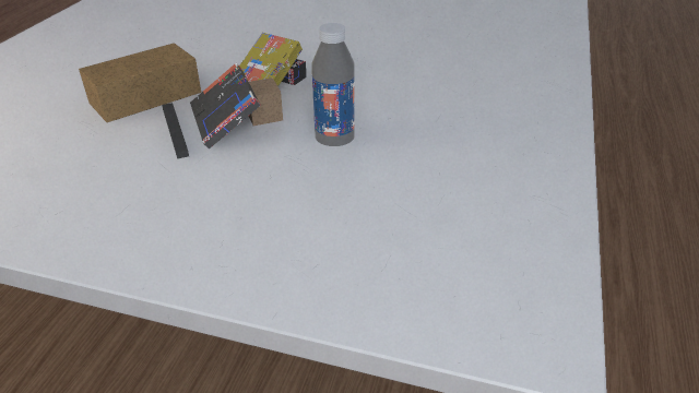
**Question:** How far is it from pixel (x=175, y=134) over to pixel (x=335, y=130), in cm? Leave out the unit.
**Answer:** 20.6

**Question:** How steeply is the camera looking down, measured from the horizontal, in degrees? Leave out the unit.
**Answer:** 37

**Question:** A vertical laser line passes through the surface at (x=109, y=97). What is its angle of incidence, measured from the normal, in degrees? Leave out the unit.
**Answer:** 90

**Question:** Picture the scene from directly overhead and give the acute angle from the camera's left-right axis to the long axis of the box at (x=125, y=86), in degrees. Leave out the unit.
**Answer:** 38

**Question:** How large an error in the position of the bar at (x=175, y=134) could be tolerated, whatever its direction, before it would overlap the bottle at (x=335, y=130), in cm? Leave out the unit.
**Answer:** 15.9

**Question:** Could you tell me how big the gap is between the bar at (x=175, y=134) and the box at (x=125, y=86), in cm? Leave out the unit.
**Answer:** 1.5

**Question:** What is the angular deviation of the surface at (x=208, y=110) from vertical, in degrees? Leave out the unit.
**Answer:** 56

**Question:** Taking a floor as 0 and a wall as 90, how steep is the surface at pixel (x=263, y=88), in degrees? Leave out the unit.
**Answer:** 2

